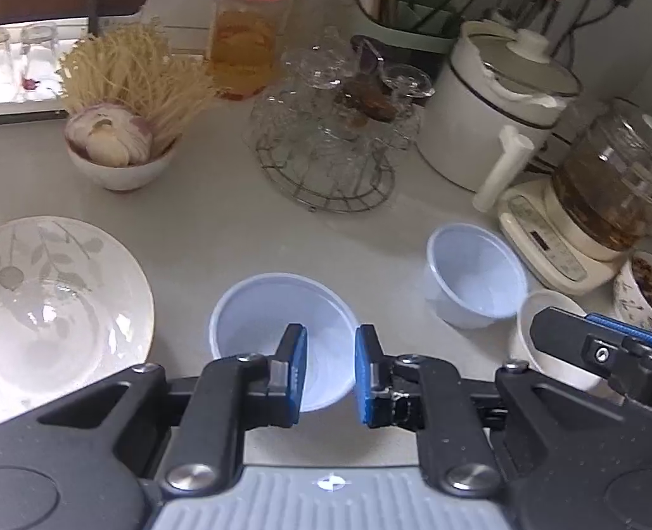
What's the distance between pixel x=154, y=5 and pixel x=360, y=18 in cm?

27.4 centimeters

What's the z-distance of pixel x=154, y=5 from the camera in cm?

53.5 centimeters

Which one is more distant from the lens: pixel x=5, y=386 or pixel x=575, y=357?

pixel x=5, y=386

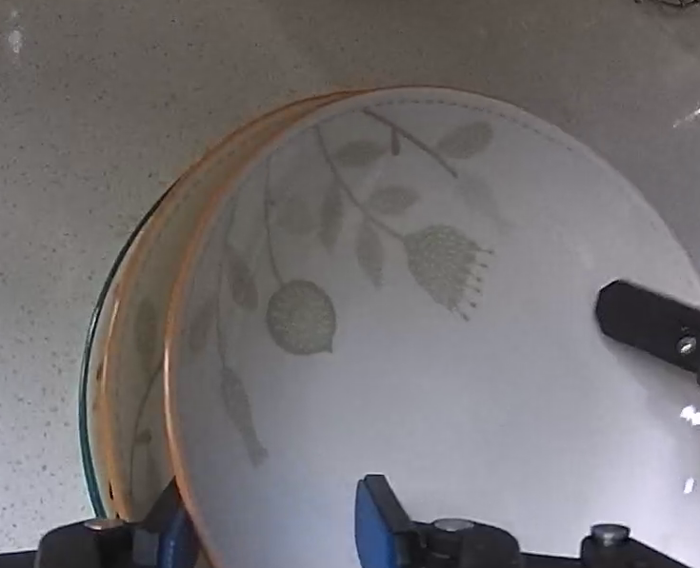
What's the distance between pixel x=126, y=168 and pixel x=78, y=25 in cm?

5.6 centimeters

What's the z-distance of pixel x=78, y=25 from the camera in cm?

21.7 centimeters

Which one is more distant from the lens: pixel x=522, y=79 or pixel x=126, y=168?

pixel x=522, y=79

